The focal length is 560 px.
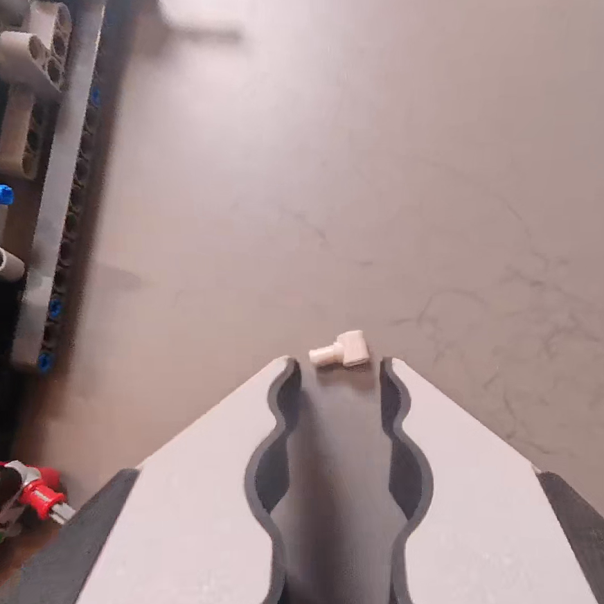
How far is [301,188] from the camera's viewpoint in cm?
17.5

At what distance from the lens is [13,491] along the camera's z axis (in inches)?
5.41

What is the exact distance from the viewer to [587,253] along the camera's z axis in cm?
15.6

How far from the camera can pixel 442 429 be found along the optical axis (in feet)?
0.332

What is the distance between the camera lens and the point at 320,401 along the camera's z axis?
0.507 ft

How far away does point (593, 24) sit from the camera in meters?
0.177
